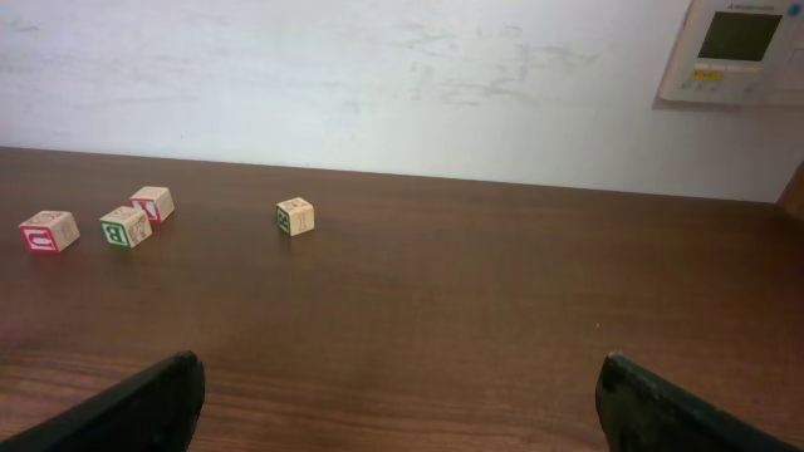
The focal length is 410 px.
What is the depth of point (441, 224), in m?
0.508
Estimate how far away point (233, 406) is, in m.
0.272
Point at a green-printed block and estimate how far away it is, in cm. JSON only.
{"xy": [113, 230], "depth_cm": 41.2}
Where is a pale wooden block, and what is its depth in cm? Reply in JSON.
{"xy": [294, 209], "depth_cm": 45.3}
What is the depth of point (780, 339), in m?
0.363
